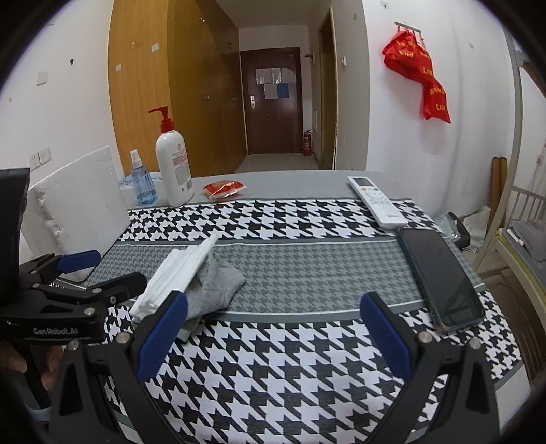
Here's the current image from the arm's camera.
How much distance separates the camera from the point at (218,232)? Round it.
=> Approx. 12 in.
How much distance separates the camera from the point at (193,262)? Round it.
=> Approx. 8 in.
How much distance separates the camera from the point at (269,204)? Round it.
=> Approx. 14 in.
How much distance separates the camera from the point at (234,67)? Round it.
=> Approx. 98 in.
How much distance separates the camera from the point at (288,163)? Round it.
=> Approx. 124 in.
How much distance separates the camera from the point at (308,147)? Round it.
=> Approx. 135 in.
